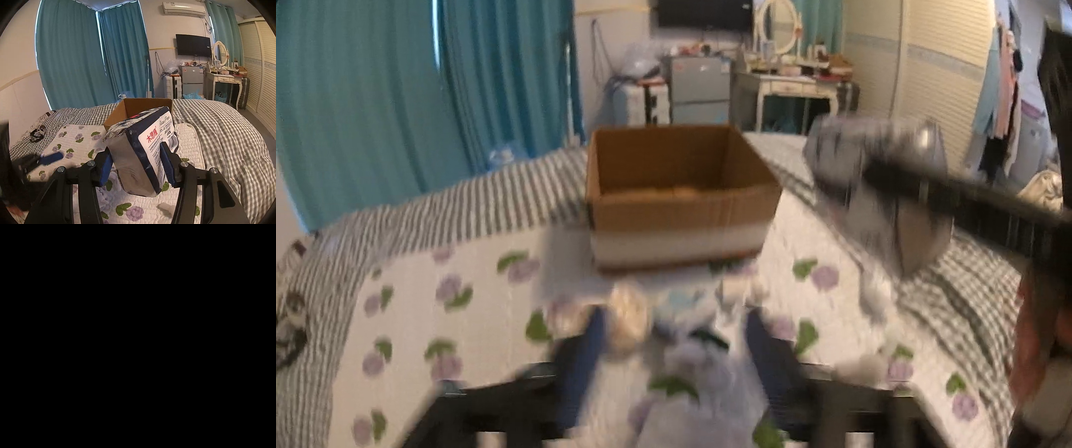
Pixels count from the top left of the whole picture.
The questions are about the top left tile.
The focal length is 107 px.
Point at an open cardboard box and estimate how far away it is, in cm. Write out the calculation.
Pixel: (146, 105)
Edges: (107, 117), (170, 98)
Apparent span = √((170 - 107)² + (117 - 98)²) = 66 px
True span ≈ 25.8 cm
Distance from the camera = focal length · true span / apparent span = 107 · 25.8 / 66 = 41.8 cm
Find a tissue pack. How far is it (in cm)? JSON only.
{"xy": [143, 155], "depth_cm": 8.5}
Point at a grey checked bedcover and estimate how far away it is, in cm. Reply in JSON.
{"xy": [224, 137], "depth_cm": 30.2}
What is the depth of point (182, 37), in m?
1.447
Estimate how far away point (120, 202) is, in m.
0.212
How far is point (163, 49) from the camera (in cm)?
172.1
